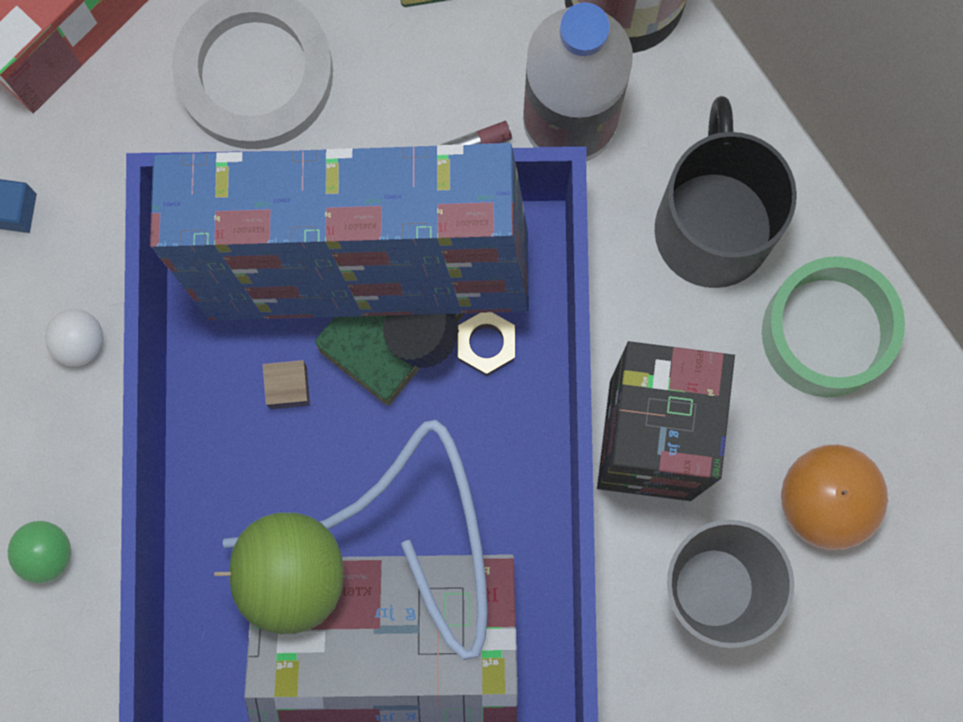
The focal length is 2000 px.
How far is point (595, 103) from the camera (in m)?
1.28
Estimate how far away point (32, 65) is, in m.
1.36
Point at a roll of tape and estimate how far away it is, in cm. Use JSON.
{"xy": [270, 123], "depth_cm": 140.5}
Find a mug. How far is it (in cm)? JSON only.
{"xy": [724, 204], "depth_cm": 141.6}
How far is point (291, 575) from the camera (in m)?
1.24
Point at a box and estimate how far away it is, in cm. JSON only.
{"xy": [666, 421], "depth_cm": 121.4}
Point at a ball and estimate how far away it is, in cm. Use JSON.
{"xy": [74, 337], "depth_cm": 136.7}
